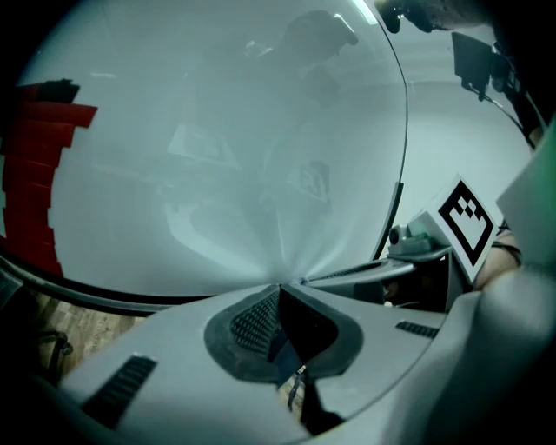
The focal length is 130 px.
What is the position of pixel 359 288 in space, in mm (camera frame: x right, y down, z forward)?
(61, 51, 84)

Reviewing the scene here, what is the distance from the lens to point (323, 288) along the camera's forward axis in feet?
0.332

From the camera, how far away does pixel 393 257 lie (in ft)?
0.383

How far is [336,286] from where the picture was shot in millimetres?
94

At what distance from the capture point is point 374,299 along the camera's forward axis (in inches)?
3.07

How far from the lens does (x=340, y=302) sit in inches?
2.73

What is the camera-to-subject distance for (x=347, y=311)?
0.189ft

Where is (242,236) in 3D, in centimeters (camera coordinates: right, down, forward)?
(-3.0, 1.3, 10.8)

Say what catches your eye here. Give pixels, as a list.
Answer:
- glossy board (218, 131)

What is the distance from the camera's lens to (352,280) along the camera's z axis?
89 millimetres

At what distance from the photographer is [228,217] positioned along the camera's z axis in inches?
3.98
